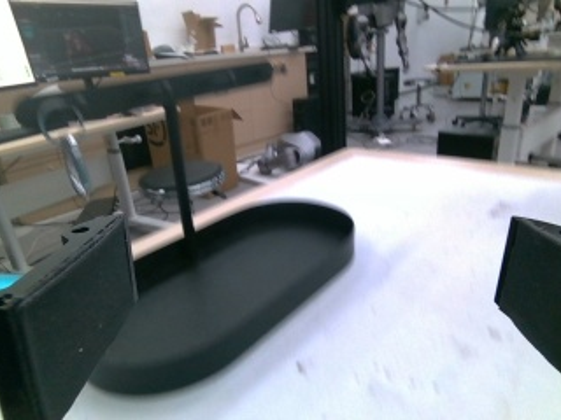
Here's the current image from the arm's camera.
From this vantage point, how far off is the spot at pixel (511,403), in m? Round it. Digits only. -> 0.2
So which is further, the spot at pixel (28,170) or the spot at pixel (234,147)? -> spot at pixel (234,147)
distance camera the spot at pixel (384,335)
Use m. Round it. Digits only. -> 0.3
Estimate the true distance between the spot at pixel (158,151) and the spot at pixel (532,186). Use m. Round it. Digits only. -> 2.2
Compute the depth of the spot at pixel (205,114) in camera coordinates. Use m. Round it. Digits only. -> 2.3
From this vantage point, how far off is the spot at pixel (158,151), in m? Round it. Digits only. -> 2.4
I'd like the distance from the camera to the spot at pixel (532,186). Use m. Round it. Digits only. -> 0.6
